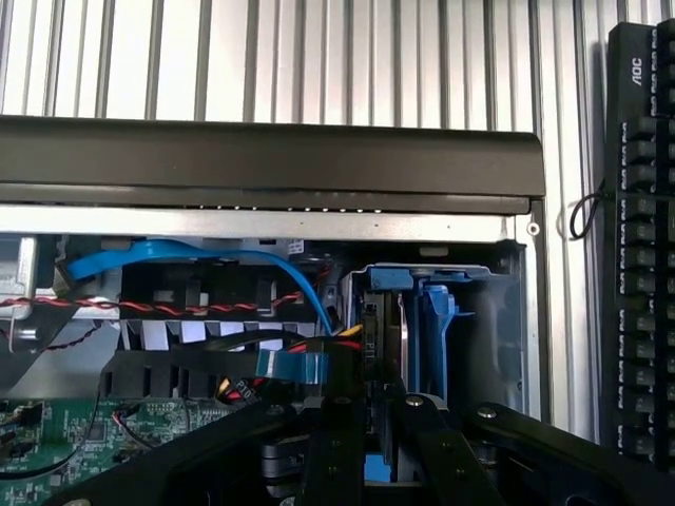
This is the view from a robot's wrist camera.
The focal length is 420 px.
Input: Check if the black keyboard at pixel (638,242) is closer to camera than the disk at pixel (382,335). Write 1 for yes and 0 for no.
Output: 0
Input: Identify the one closer to the camera: the surface at (610,255) or the surface at (466,471).
Output: the surface at (466,471)
Input: Need to know if the surface at (90,220) is further from the camera than the surface at (518,451). Write 1 for yes and 0 for no.
Output: 1
Input: Which is closer to where the photo was taken from, the surface at (387,230) or the surface at (216,47)?
Output: the surface at (387,230)
